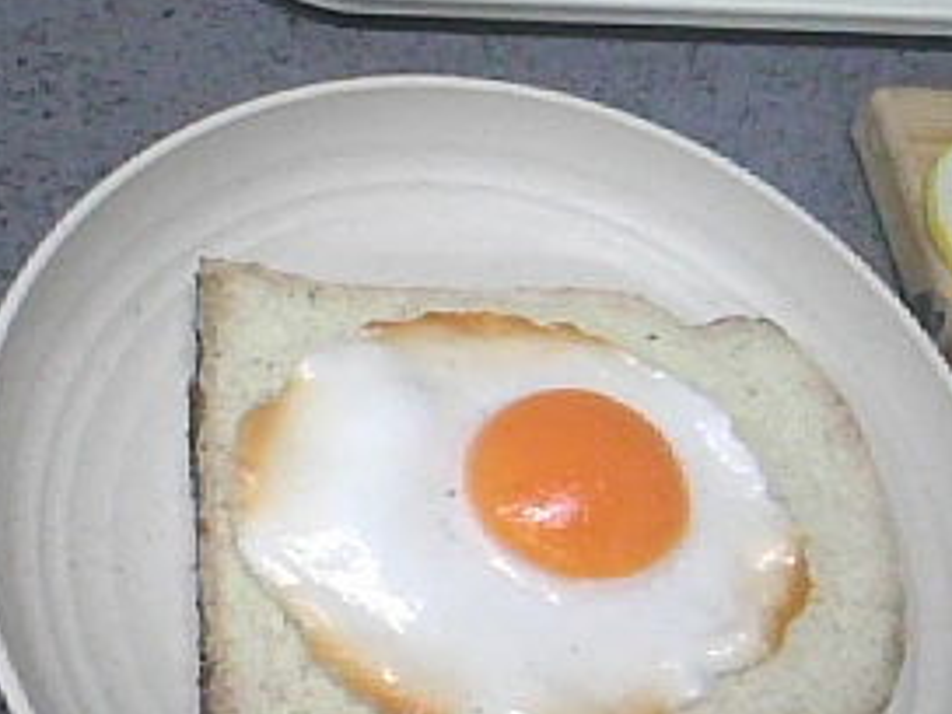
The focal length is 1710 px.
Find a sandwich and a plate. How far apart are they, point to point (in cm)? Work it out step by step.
Sandwich: pixel (516, 533), depth ≈ 30.7 cm
Plate: pixel (113, 446), depth ≈ 32.4 cm
Gap in the image plane ≈ 7.7 cm
Depth gap = 32.4 - 30.7 = 1.7 cm
Straight-line distance = √(gap in the image plane² + depth gap²) = √(7.7² + 1.7²) = 7.9 cm
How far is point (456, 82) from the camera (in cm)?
36.6
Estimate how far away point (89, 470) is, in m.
0.319
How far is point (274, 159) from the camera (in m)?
0.355
